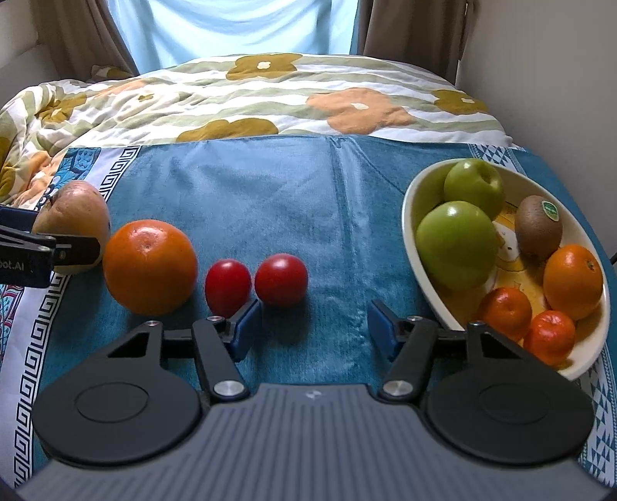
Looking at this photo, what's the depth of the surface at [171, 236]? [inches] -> 6.1 inches
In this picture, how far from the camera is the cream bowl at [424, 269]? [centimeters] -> 16.5 centimeters
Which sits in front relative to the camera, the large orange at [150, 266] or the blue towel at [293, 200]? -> the large orange
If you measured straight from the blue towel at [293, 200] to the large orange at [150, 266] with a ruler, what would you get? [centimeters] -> 12.9 centimeters
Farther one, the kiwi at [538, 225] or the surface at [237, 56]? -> the surface at [237, 56]
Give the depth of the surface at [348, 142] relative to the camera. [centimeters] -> 29.0 centimeters
